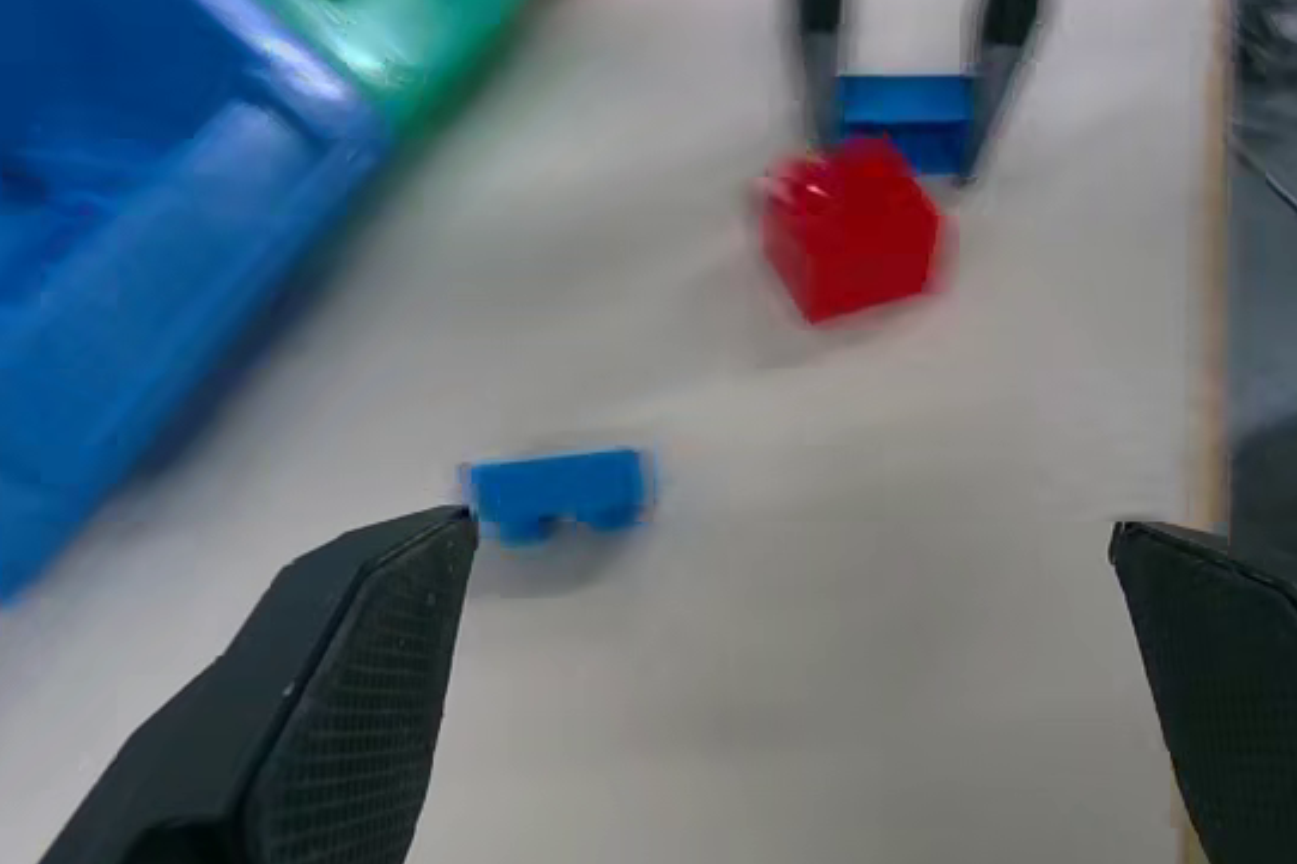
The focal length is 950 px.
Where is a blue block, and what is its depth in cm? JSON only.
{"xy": [599, 489], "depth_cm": 16.9}
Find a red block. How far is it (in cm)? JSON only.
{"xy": [850, 221], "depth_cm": 20.3}
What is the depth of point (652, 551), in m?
0.178
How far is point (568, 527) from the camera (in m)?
0.183
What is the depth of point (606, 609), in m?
0.171
